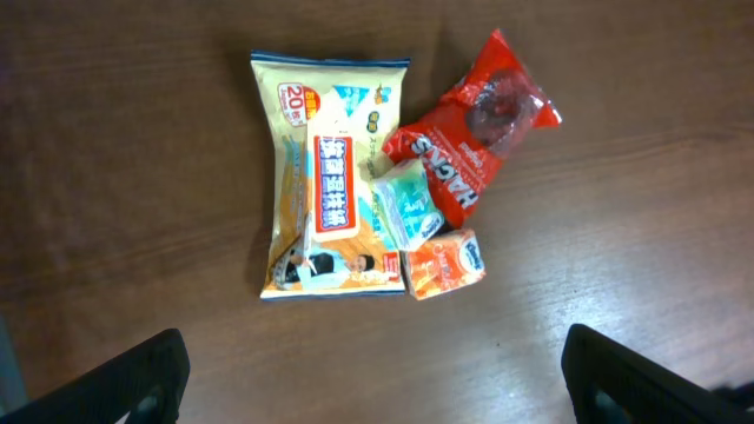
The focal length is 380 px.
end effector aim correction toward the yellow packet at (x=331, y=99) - Left by 0.04 m / up by 0.02 m.
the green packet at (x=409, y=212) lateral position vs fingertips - Right by 0.03 m.
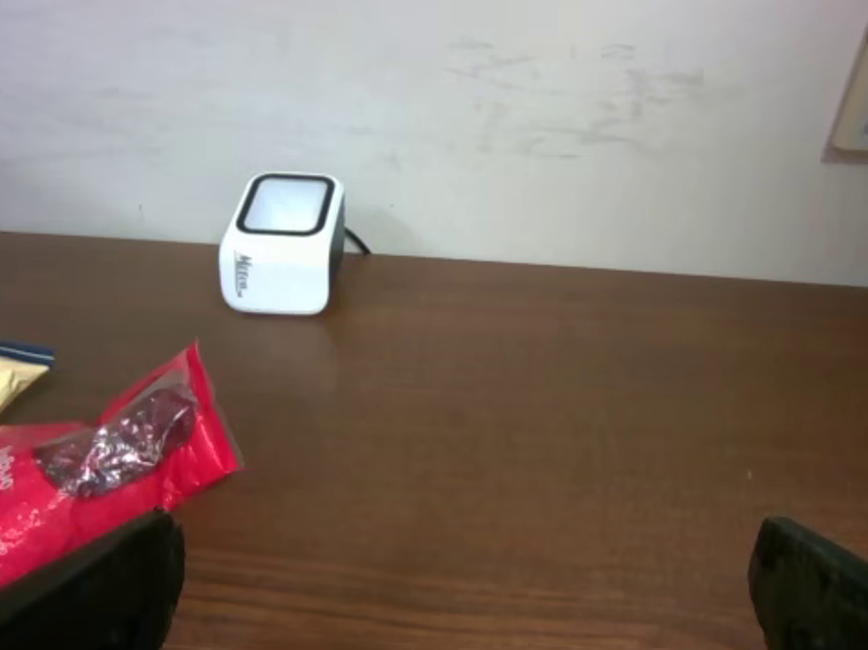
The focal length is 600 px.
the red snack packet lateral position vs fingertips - Left by 0.21 m.
